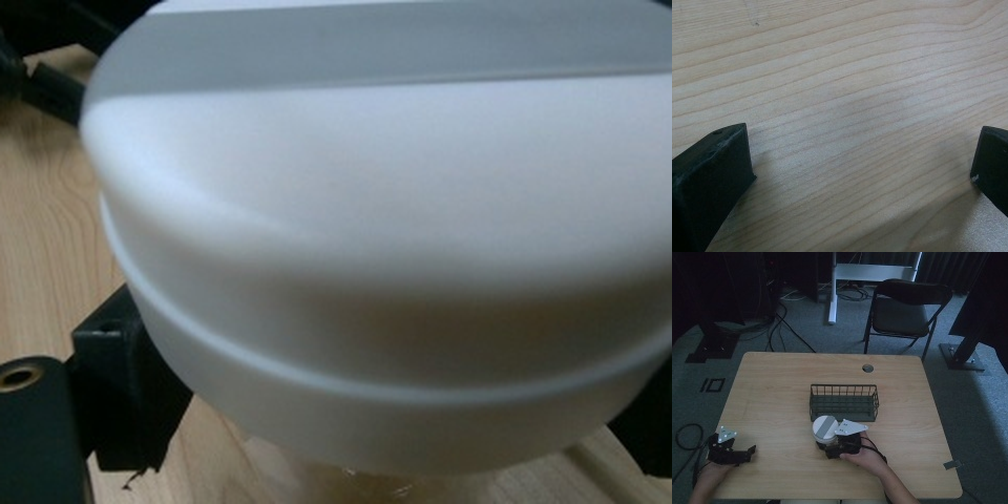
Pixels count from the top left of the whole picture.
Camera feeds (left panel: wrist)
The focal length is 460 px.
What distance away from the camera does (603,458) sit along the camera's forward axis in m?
0.13

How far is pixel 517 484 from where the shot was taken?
0.13 m

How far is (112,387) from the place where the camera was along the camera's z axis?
68mm

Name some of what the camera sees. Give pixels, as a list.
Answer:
- lid (424, 210)

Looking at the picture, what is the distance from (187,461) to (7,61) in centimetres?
21.6

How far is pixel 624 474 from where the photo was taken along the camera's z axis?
0.13 meters

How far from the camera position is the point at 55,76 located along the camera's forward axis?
239 mm

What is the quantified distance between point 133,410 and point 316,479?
7.6 cm

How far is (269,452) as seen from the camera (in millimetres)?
135

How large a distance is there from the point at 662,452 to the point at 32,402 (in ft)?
0.30

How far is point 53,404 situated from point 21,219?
0.19 m

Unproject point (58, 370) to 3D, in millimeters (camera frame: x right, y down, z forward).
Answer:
(-40, 17, 64)

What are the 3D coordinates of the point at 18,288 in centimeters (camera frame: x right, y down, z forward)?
(-12.9, 1.5, 18.3)

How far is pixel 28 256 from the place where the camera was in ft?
0.64

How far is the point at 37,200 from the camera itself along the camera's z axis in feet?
0.73
